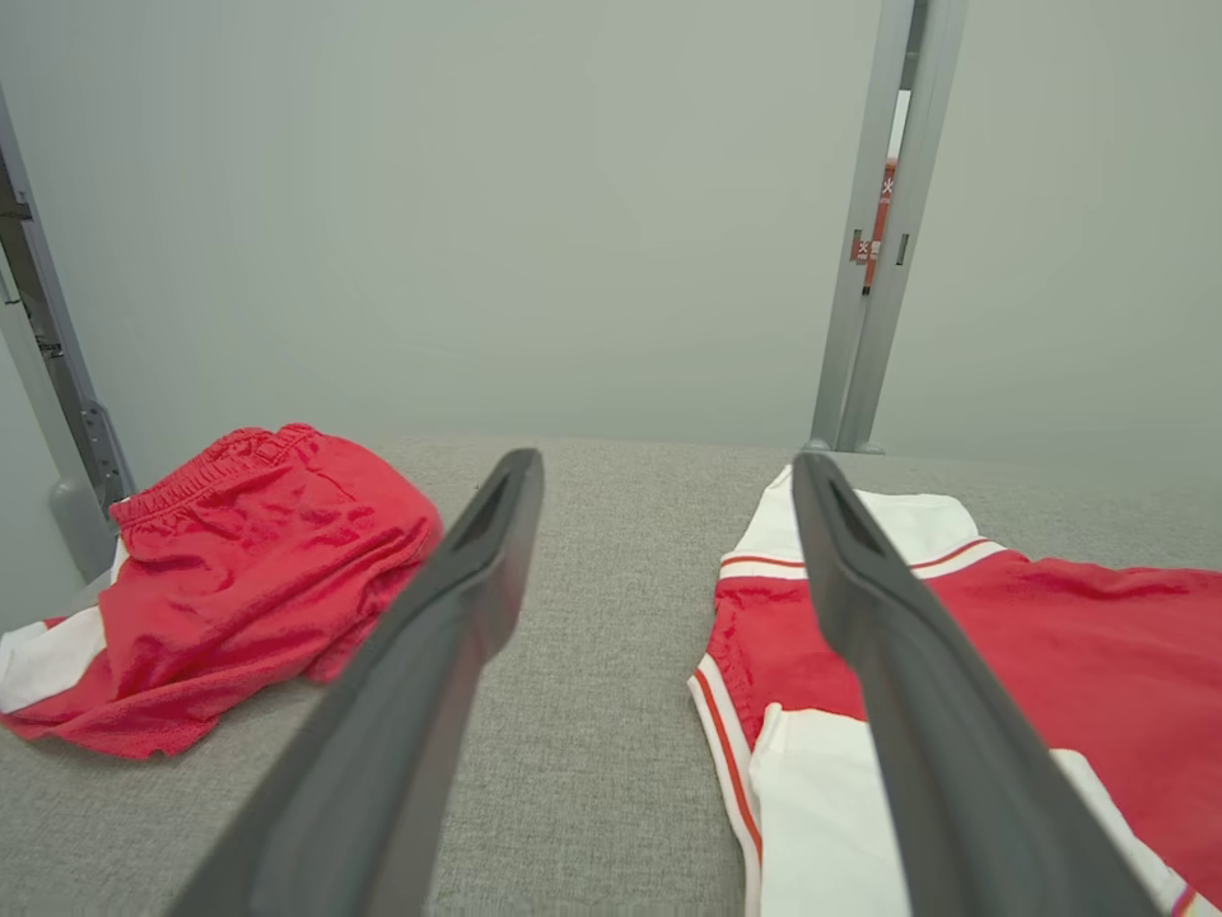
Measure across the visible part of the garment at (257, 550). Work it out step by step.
True size: about 19.8 cm
Edge pixels: (92, 749), (349, 442)
Size in pixels = sqrt((349 - 92)^2 + (749 - 442)^2) = 400 px
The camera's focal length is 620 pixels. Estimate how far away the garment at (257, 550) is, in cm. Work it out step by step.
Distance = focal length * true size / size in pixels = 620 * 19.8 / 400 = 30.7 cm
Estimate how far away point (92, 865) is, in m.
0.20
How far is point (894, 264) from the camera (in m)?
0.70
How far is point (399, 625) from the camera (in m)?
0.07
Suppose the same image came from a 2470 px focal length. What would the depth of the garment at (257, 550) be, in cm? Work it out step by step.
Distance = focal length * true size / size in pixels = 2470 * 19.8 / 400 = 122.3 cm
